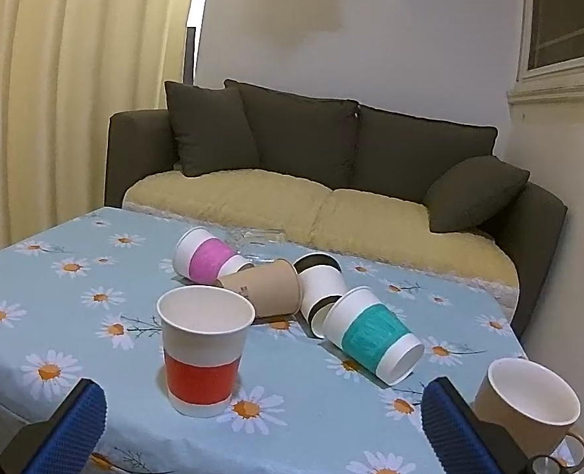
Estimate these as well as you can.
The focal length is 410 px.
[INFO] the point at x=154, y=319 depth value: 0.4m
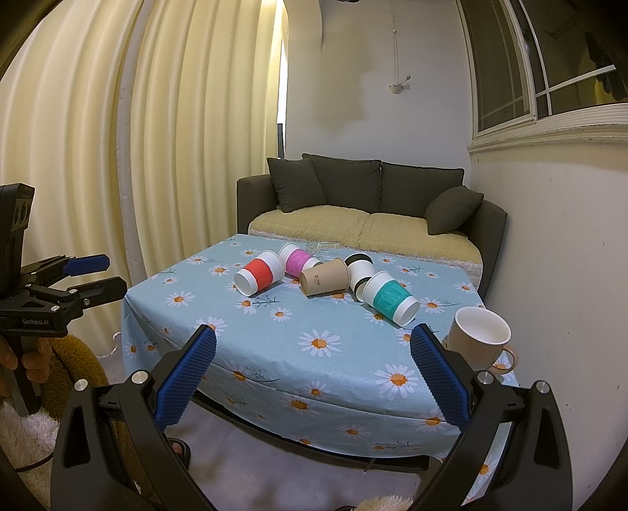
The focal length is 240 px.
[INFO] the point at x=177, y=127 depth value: 0.9m
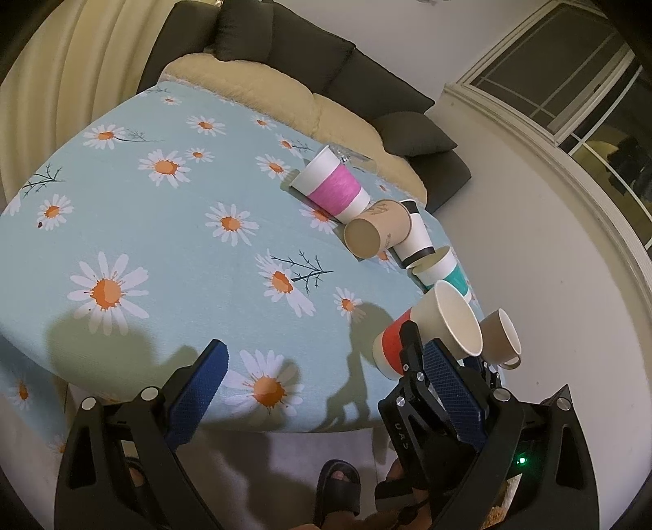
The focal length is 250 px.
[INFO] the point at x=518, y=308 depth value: 0.6m
